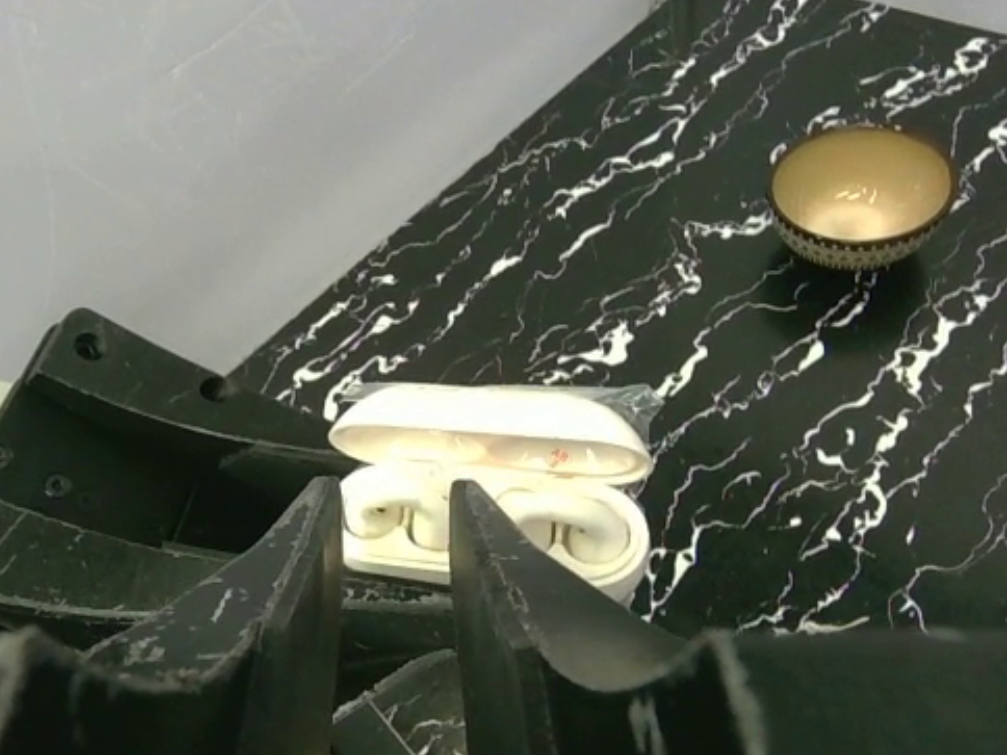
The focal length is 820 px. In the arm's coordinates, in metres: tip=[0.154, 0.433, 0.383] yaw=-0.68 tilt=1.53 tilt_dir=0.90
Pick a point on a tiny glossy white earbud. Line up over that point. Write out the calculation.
Tiny glossy white earbud: pixel (579, 527)
Where the gripper would land: (425, 547)
Offset right in the image ≈ 0.031 m
Offset up in the image ≈ 0.000 m
Image right, in the arm's axes = (cos(yaw), sin(yaw)) = (cos(-0.68), sin(-0.68)) = (0.778, -0.629)
Image up, in the arm's axes = (-sin(yaw), cos(yaw)) = (0.629, 0.778)
Move = offset right × image right + offset up × image up = 0.031 × (0.778, -0.629) + 0.000 × (0.629, 0.778) = (0.024, -0.019) m
Goal = tip + move = (0.154, 0.433) + (0.024, -0.019) = (0.178, 0.414) m
Distance to move = √(0.024² + (-0.019)²) = 0.031 m
Already lined up (within 0.02 m)? 0.031 ≥ 0.02, so no
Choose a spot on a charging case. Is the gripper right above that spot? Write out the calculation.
Charging case: pixel (531, 439)
Where the gripper would land: (425, 547)
Offset right in the image ≈ 0.025 m
Offset up in the image ≈ 0.014 m
Image right, in the arm's axes = (cos(yaw), sin(yaw)) = (cos(-0.68), sin(-0.68)) = (0.778, -0.629)
Image up, in the arm's axes = (-sin(yaw), cos(yaw)) = (0.629, 0.778)
Move = offset right × image right + offset up × image up = 0.025 × (0.778, -0.629) + 0.014 × (0.629, 0.778) = (0.028, -0.005) m
Goal = tip + move = (0.154, 0.433) + (0.028, -0.005) = (0.182, 0.428) m
Distance to move = √(0.028² + (-0.005)²) = 0.028 m
Lined up (within 0.02 m)? 0.028 ≥ 0.02, so no
